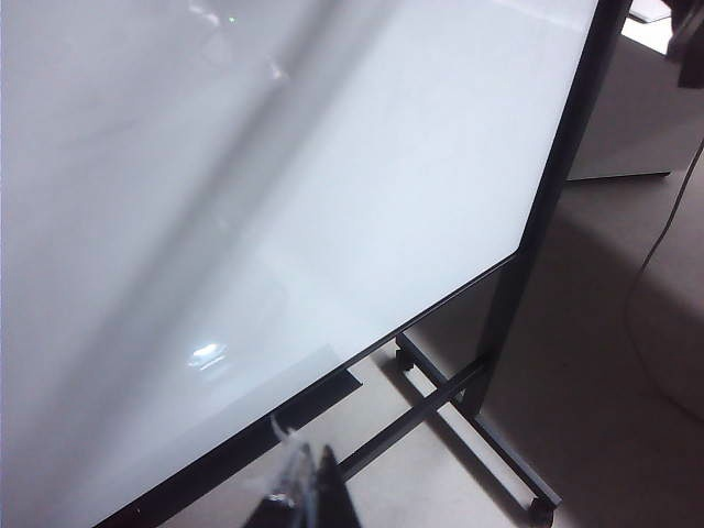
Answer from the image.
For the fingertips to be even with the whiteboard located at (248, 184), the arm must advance 10.5 inches.
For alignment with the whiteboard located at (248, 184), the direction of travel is left.
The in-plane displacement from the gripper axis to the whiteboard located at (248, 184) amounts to 2.9 inches left and 1.6 inches down.
